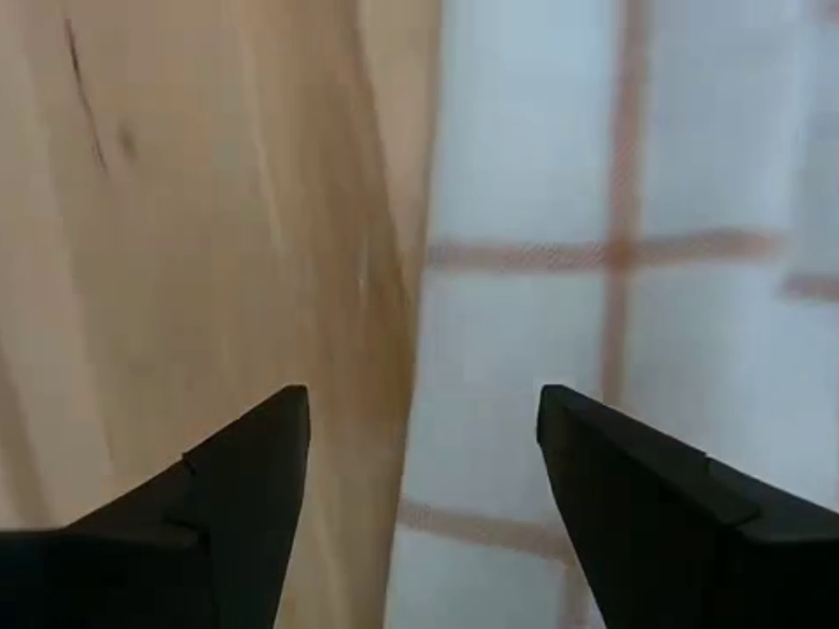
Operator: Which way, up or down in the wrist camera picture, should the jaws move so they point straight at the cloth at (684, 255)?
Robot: up
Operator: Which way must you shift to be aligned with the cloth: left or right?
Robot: right
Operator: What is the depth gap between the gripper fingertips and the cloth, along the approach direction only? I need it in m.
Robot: 0.047
